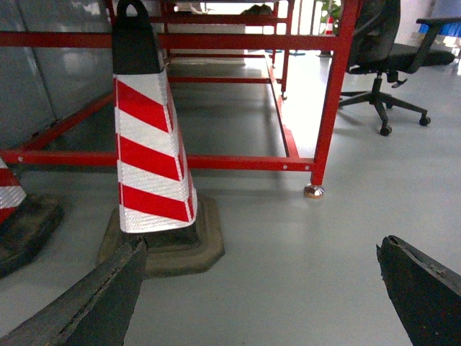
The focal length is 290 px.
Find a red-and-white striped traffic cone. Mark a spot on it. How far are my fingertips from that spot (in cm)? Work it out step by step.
Where the fingertips would meet: at (260, 246), depth ≈ 10.1 cm
Red-and-white striped traffic cone: at (157, 191), depth ≈ 76.1 cm
Forward = object depth − fingertip depth = 76.1 − 10.1 = 66.0 cm
Right of the fingertips ≈ -21.3 cm
Down from the fingertips ≈ 0.6 cm
Distance = √(forward² + right² + down²) = √(66.0² + (-21.3)² + 0.6²) = 69.4 cm
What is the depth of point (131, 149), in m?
0.710
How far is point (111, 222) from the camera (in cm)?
95.6
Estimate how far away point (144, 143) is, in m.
0.710
